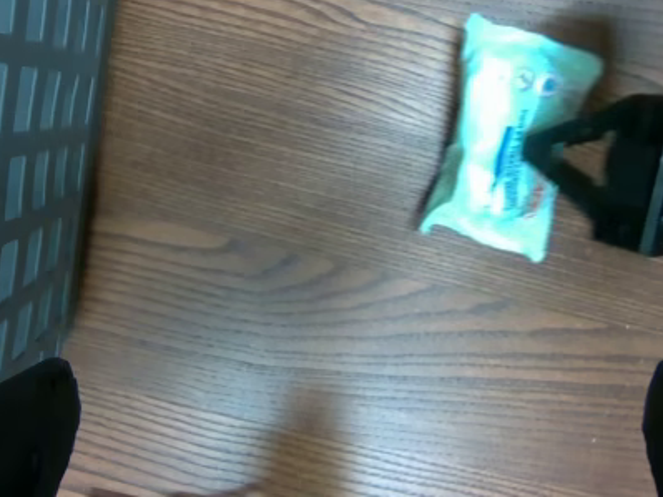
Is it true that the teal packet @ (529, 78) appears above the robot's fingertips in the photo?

yes

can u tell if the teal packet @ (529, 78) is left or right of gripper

right

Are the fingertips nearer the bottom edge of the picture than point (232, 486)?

no

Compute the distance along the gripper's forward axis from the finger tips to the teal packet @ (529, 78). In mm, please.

232 mm

